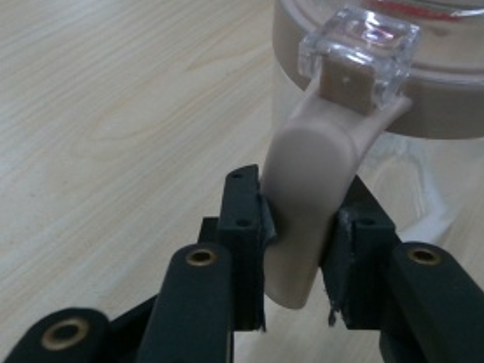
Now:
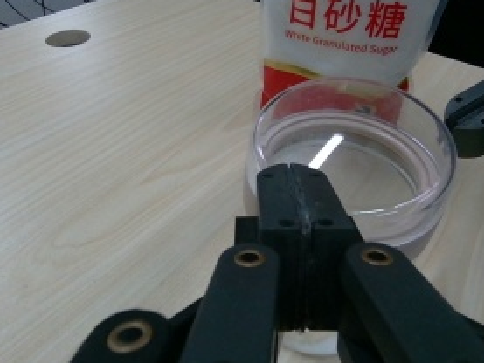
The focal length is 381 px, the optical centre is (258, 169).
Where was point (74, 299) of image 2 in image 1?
[124, 195]
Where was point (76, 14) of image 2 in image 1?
out of view
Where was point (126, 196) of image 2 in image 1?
[170, 84]
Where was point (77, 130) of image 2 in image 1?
[103, 16]
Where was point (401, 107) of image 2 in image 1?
out of view
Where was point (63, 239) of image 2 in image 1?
[103, 132]
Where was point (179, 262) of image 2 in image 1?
[243, 154]
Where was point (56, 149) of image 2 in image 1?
[81, 37]
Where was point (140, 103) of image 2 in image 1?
out of view
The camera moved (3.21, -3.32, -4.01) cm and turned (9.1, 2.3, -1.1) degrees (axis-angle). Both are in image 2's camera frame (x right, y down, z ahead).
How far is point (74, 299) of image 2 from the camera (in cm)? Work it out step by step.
In image 1: (124, 195)
Lens distortion: small
Without the rotation = (124, 195) rotated by (-9.1, -2.3, 1.1) degrees = (102, 255)
Parallax in y = 255 - 299 = -44 px
Pixels from centre = 255 - 169 = 86 px
Depth = (focal length × move down - pixels from centre × move ahead) / parallax = (381 × (-3.32) - 86 × (-4.01)) / (-44) = (-1264.92 - (-344.86)) / (-44) = -920.06 / (-44) = 20.9 cm
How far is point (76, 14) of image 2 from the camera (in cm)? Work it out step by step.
In image 1: out of view, so can't triangulate
Depth ≈ 49.0 cm
